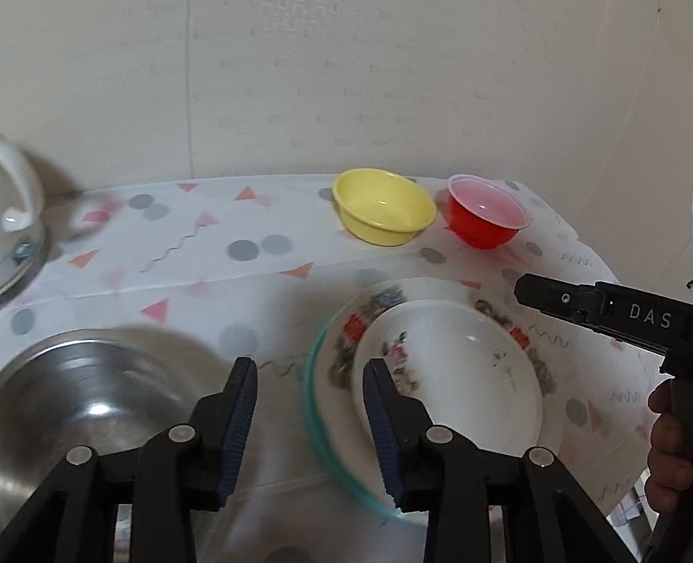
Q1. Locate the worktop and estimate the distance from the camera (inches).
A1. 209,271, 11.9 inches

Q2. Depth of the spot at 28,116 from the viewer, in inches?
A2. 9.1

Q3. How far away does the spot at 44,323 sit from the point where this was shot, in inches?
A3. 8.5

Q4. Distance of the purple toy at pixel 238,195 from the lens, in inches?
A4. no purple toy in view

